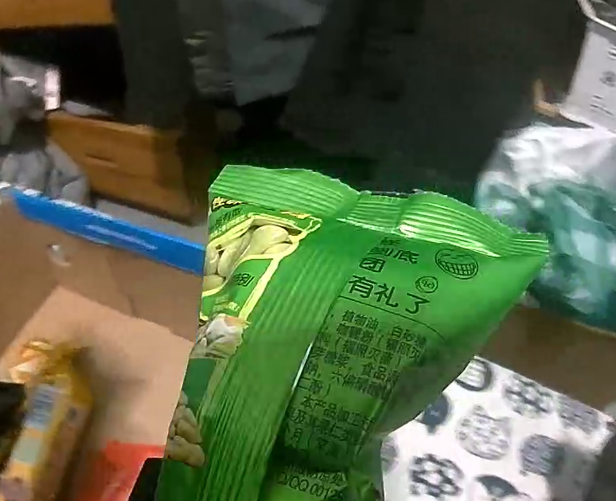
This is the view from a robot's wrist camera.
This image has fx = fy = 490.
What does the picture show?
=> A shiny green snack packet with Chinese writing is held up close to the camera, above an open cardboard box.
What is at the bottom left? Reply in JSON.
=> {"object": "yellow packet"}
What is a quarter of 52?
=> A quarter of 52 is 13.
What's the range from the camera to the surface at (289, 243)? In inches, please. A rough figure will do.
=> 3
Does the cat-print cloth at (472, 474) lie farther from the camera than the green snack bag at (313, 355)?
=> yes
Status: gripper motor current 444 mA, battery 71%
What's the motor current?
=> 444 mA
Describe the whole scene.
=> A green snack packet fills the middle of the view, with a cardboard box holding a yellow packet behind it. A white item with black cartoon drawings lies at the lower right, and a white and green plastic bag is above it. Wooden furniture and dark fabric are in the background.
I'd like the distance from the camera to the surface at (472, 449). In inches, please. A rough figure will do.
=> 12
